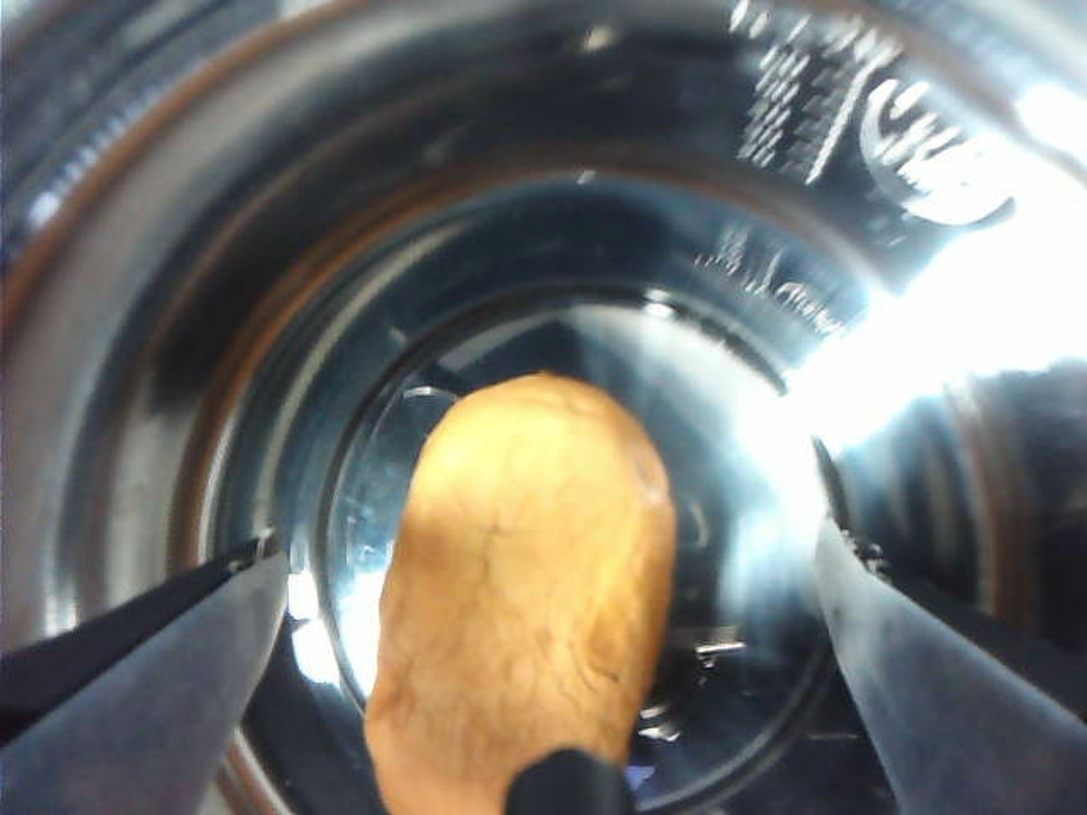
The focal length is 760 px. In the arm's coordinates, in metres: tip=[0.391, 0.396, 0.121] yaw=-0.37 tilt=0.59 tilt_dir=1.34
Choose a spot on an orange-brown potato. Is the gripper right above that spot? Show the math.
Orange-brown potato: pixel (529, 579)
Spot straight below the gripper: (556, 552)
Error right in the picture ~ -0.005 m
Error up in the picture ~ -0.005 m
Picture right, in the arm's axes = (cos(yaw), sin(yaw)) = (cos(-0.37), sin(-0.37)) = (0.932, -0.362)
Picture up, in the arm's axes = (-sin(yaw), cos(yaw)) = (0.362, 0.932)
Move = error right * picture right + error up * picture up = -0.005 * (0.932, -0.362) + (-0.005) * (0.362, 0.932) = (-0.006, -0.003) m
Goal = tip + move = (0.391, 0.396) + (-0.006, -0.003) = (0.385, 0.393) m
Distance to move = sqrt((-0.006)**2 + (-0.003)**2) = 0.007 m
Lined up (within 0.02 m)? 0.007 < 0.02, so yes
